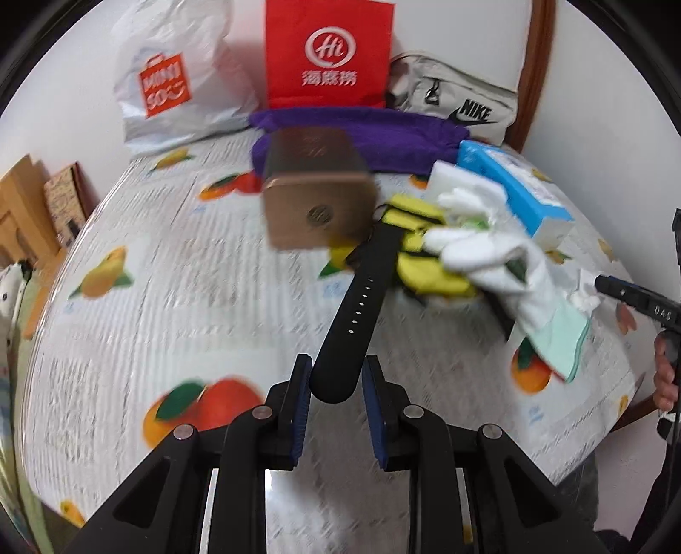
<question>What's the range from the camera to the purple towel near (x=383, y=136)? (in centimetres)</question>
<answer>38 centimetres.</answer>
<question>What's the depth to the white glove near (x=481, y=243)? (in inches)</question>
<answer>5 inches.</answer>
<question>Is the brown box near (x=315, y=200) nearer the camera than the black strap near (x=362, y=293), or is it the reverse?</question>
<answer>The black strap.</answer>
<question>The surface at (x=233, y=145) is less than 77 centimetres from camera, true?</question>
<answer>Yes.</answer>
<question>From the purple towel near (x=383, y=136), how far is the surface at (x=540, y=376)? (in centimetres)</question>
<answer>41 centimetres.</answer>
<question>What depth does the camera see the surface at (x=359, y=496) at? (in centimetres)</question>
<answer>10 centimetres.</answer>
